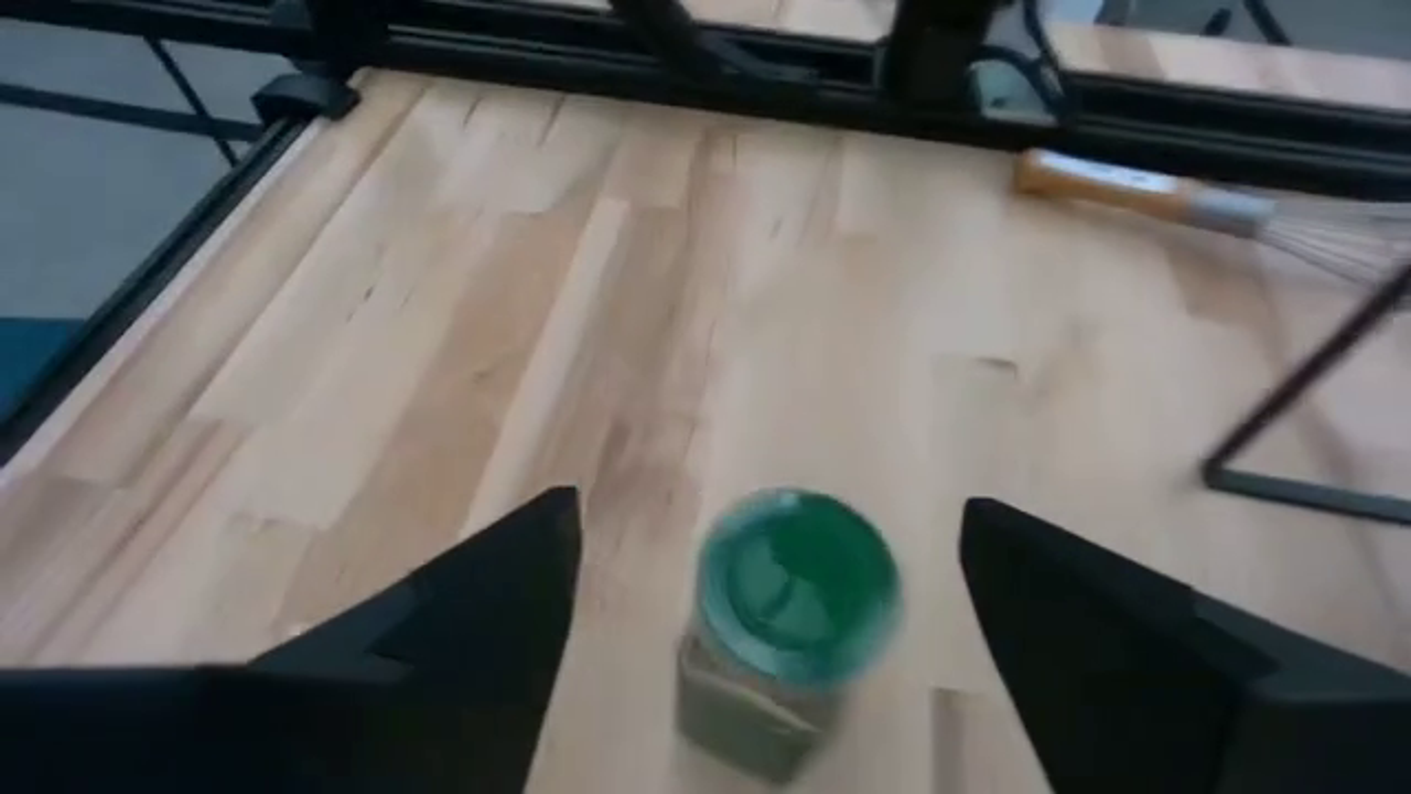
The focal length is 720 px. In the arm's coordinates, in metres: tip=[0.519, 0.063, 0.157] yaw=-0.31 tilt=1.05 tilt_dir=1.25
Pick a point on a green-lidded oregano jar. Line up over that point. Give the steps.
Green-lidded oregano jar: pixel (781, 625)
Going straight down, the gripper lands at: (752, 647)
Offset right in the picture ≈ 0.006 m
Offset up in the picture ≈ 0.005 m
Picture right, in the arm's axes = (cos(yaw), sin(yaw)) = (cos(-0.31), sin(-0.31)) = (0.952, -0.305)
Picture up, in the arm's axes = (-sin(yaw), cos(yaw)) = (0.305, 0.952)
Move = offset right · picture right + offset up · picture up = 0.006 · (0.952, -0.305) + 0.005 · (0.305, 0.952) = (0.007, 0.003) m
Goal = tip + move = (0.519, 0.063) + (0.007, 0.003) = (0.526, 0.066) m
Distance to move = √(0.007² + 0.003²) = 0.008 m
Already lined up (within 0.02 m)? 0.008 < 0.02, so yes
